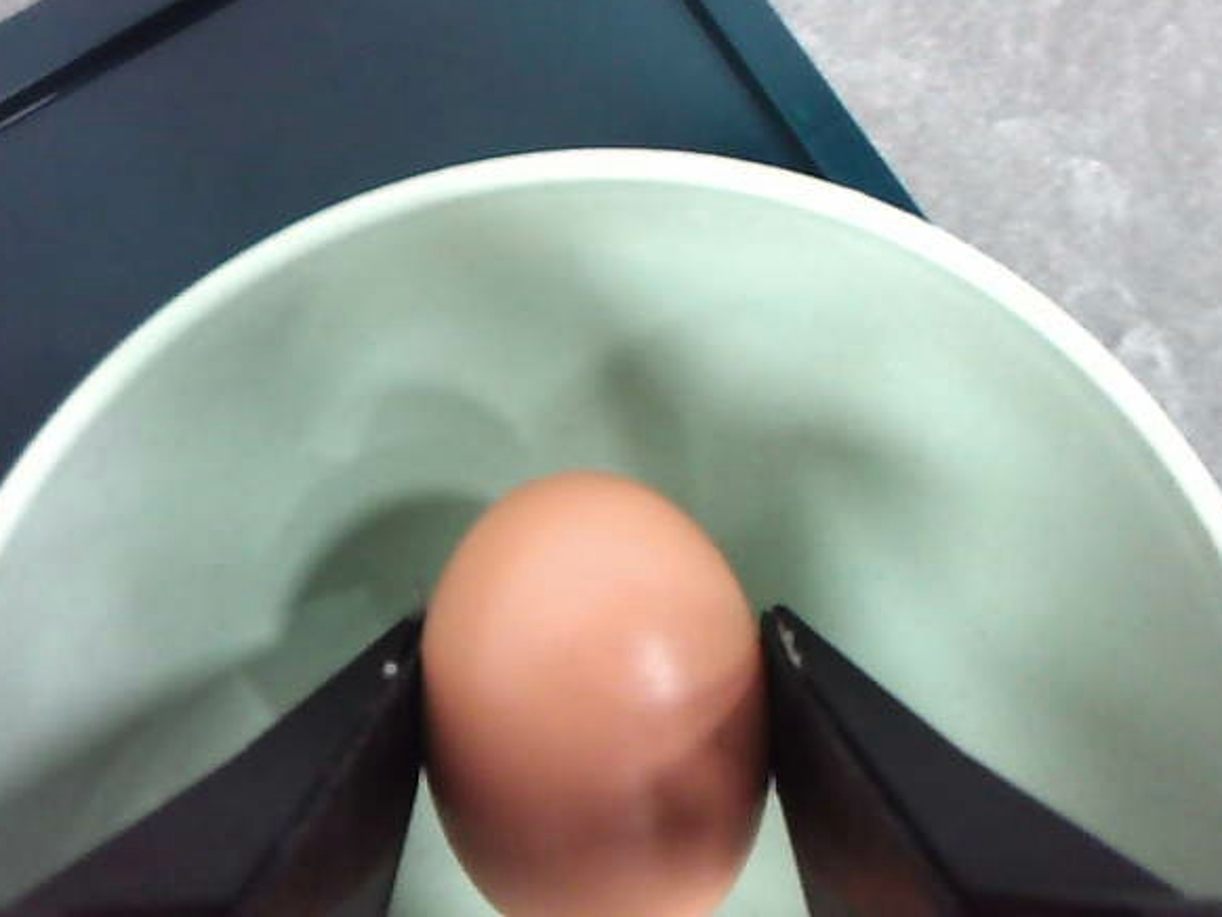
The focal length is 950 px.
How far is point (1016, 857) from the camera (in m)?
0.074
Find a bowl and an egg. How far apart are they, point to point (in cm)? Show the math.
Bowl: pixel (918, 459), depth: about 11.9 cm
Egg: pixel (594, 669), depth: about 10.4 cm
Offset in the image plane: about 4.6 cm
Depth offset = 11.9 - 10.4 = 1.5 cm
Straight-line distance = sqrt(offset in the image plane^2 + depth offset^2) = sqrt(4.6^2 + 1.5^2) = 4.8 cm
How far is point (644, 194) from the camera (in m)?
0.100
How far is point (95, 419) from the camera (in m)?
0.092
